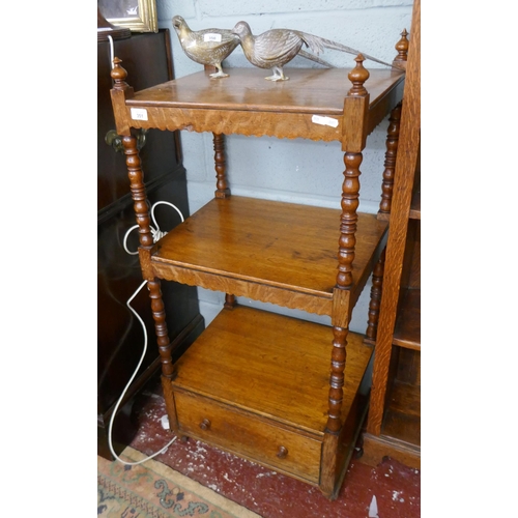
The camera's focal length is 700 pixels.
Question: Can the hand, opened 0.75 feet, get around the silver bird figurine located at [284, 47]?
(a) Yes
(b) No
Answer: a

Question: Actual length of the dark wooden cabinet, please.
(a) 2 feet
(b) 3 feet
Answer: b

Question: Edge to edge, how wide is the oak whatnot stand located at [266, 263]?
(a) 11 feet
(b) 3 feet
(c) 6 feet
(d) 2 feet
Answer: d

Question: In the real world, how long is the oak whatnot stand located at [266, 263]?
(a) 6 feet
(b) 3 feet
Answer: b

